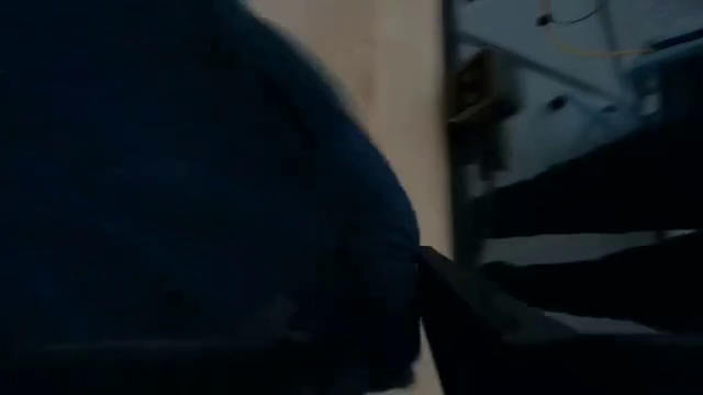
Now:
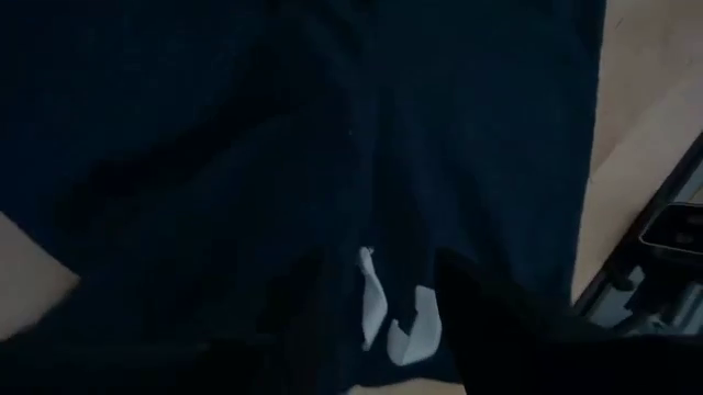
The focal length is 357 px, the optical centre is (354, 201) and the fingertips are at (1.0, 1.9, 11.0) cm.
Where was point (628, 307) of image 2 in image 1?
[483, 177]
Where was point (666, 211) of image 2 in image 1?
[456, 79]
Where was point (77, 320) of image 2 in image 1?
out of view
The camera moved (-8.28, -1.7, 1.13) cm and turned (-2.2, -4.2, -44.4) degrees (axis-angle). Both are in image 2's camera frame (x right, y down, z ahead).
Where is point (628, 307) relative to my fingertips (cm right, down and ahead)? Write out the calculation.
Same point in image 1: (483, 177)
Lens distortion: small
With the camera's turn undone = (483, 177) rotated by (2.2, 4.2, 44.4) degrees = (495, 273)
Shift in x = 495 − 628 = -133 px
Pixels from centre = 495 − 354 = 141 px
Depth = (focal length × move right − pixels from centre × move ahead) ÷ shift = (357 × (-8.28) − 141 × 1.13) ÷ (-133) = (-2955.96 − 159.33) ÷ (-133) = -3115.29 ÷ (-133) = 23.4 cm
Right of the camera ≈ 18.2 cm
Down from the camera ≈ 7.1 cm
From the fingertips = (right, down, depth) − fingertips = (18.2, 7.1, 23.4) − (1.0, 1.9, 11.0) = (17.2, 5.2, 12.4) cm
Between the fingers? no
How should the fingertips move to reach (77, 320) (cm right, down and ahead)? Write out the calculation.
Same point in image 1: out of view, so can't triangulate
Depth ≈ 12.6 cm
Right of the camera ≈ -9.9 cm
Down from the camera ≈ 4.3 cm
From the fingertips = (right, down, depth) − fingertips = (-9.9, 4.3, 12.6) − (1.0, 1.9, 11.0) = (-10.9, 2.4, 1.6) cm
Between the fingers? no
